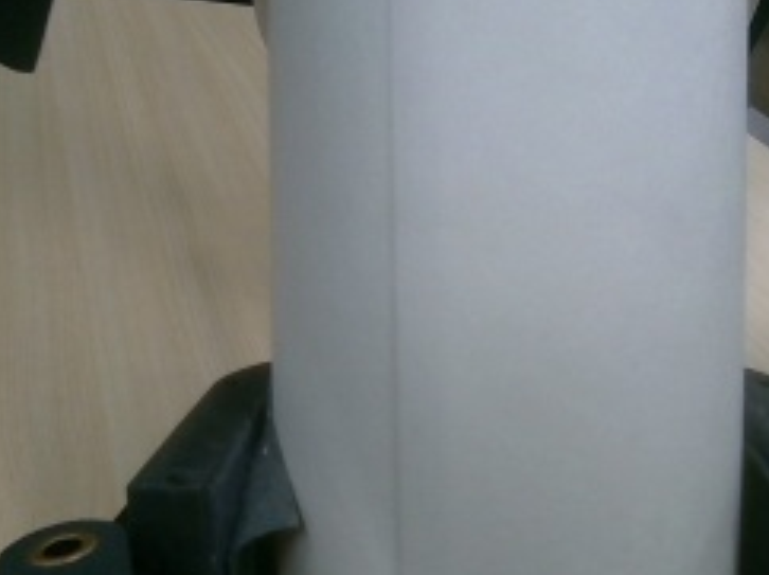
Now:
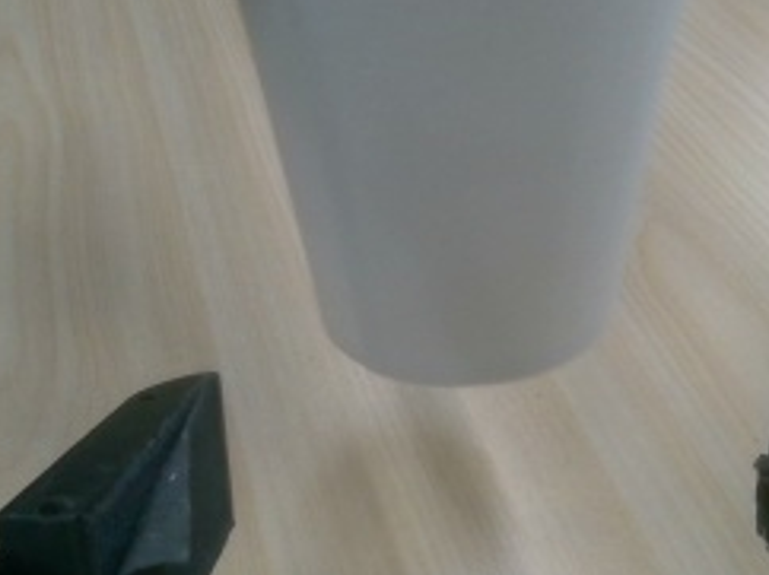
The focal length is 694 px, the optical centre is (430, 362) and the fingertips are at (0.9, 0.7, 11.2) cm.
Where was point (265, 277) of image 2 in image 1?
[167, 398]
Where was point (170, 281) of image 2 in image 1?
[74, 400]
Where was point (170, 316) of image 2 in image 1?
[71, 434]
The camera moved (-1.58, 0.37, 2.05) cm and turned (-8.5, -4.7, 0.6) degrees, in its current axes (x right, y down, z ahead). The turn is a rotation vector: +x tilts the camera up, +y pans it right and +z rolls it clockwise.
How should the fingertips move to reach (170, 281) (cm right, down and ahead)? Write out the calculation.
Same point in image 1: (74, 400)
Lens distortion: small
Without the rotation = (74, 400) rotated by (8.5, 4.7, -0.6) degrees = (142, 301)
Shift in x = 142 - 170 = -28 px
Pixels from centre = 142 - 430 = -288 px
Depth = (focal length * move right - pixels from centre * move ahead) / shift = (694 * (-1.58) - (-288) * 2.05) / (-28) = (-1096.52 - (-590.4)) / (-28) = -506.12 / (-28) = 18.1 cm
Right of the camera = (x - centre x) * depth / focal length = (170 - 430) * 18.1 / 694 = -6.8 cm
Down from the camera = (y - centre y) * depth / focal length = (281 - 362) * 18.1 / 694 = -2.1 cm
From the fingertips = (right, down, depth) - fingertips = (-6.8, -2.1, 18.1) - (0.9, 0.7, 11.2) = (-7.7, -2.8, 6.9) cm
Between the fingers? no
